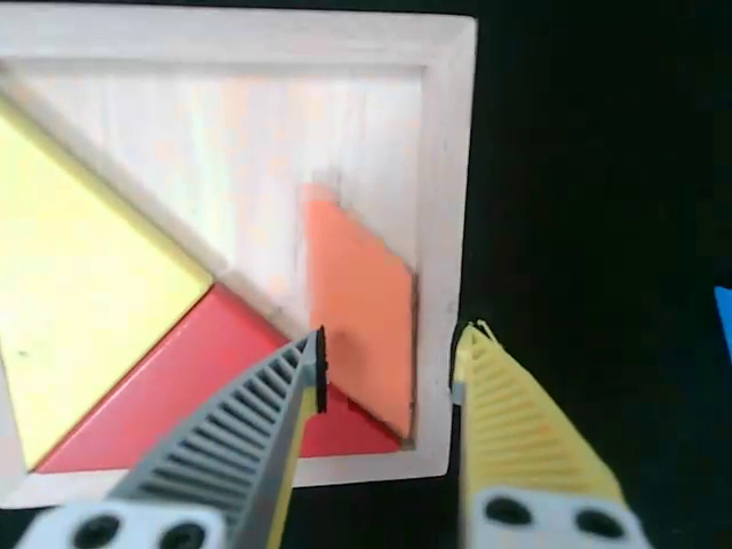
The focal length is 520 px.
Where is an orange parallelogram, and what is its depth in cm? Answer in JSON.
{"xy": [360, 310], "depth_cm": 13.1}
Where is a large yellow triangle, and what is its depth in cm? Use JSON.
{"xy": [81, 275], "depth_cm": 12.2}
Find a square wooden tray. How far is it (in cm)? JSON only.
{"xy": [450, 173], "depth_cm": 12.3}
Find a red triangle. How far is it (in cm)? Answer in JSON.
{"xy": [195, 388], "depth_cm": 13.1}
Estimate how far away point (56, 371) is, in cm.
12.7
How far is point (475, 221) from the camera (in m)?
0.130
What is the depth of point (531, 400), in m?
0.098
